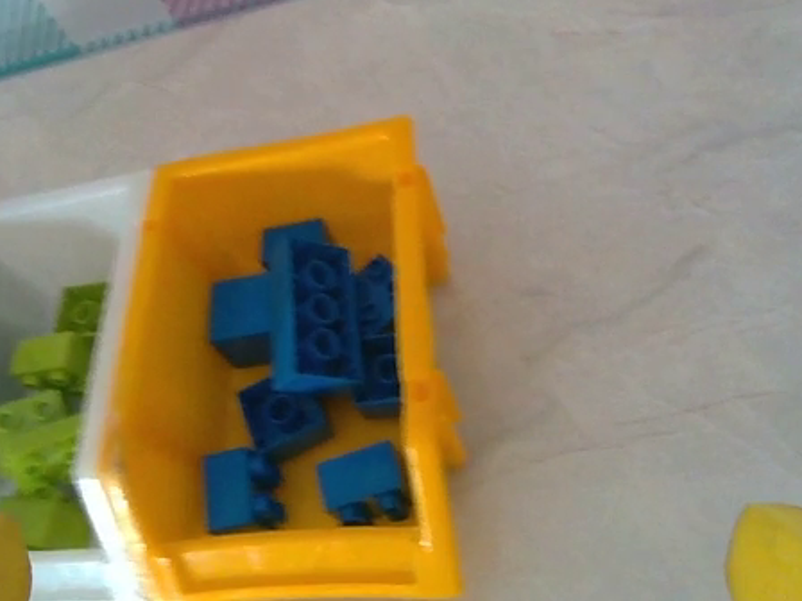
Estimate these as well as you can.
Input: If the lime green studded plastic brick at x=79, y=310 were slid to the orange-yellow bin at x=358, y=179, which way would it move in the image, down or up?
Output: up
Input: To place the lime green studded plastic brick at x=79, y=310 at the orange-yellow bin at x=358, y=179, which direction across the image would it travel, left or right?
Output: right
